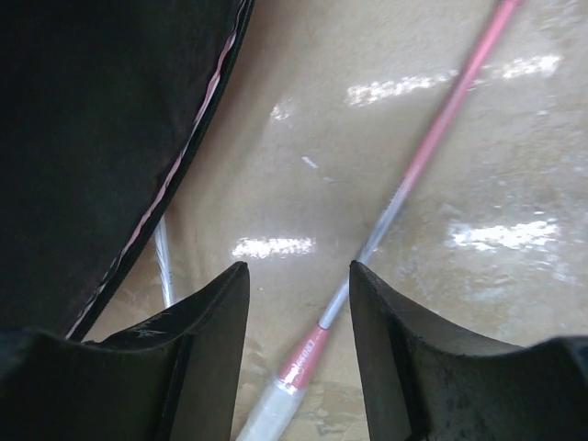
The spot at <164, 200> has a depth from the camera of 22 cm.
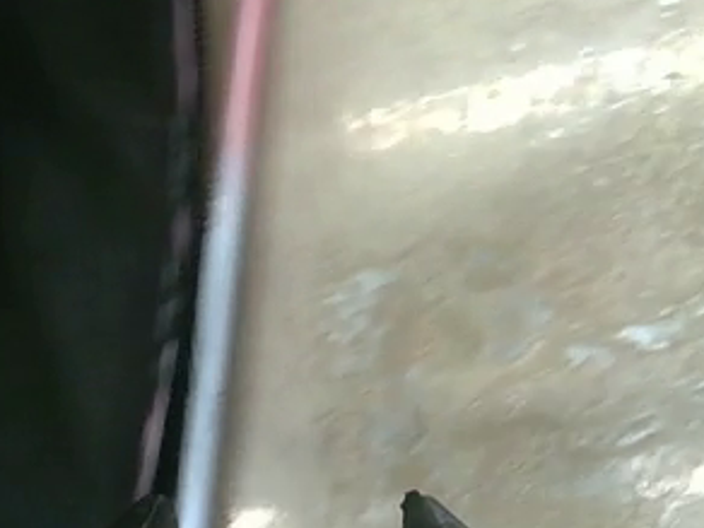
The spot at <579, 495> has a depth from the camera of 20 cm.
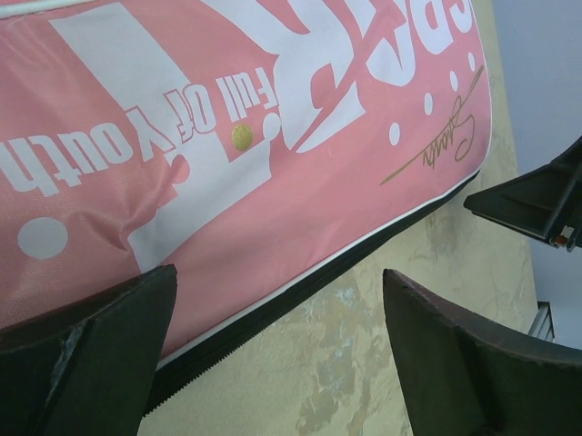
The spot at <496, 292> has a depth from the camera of 48 cm.
